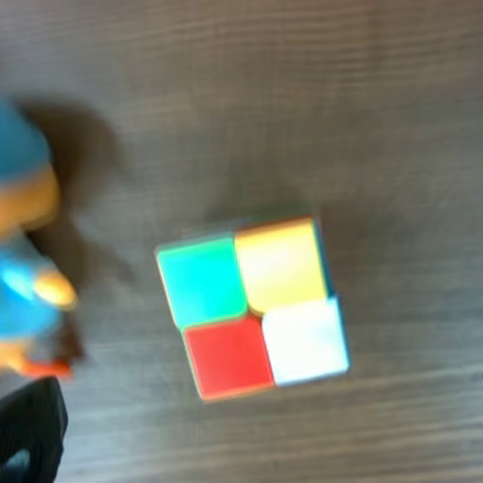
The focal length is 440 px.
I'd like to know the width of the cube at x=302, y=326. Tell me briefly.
Roughly 24 mm.

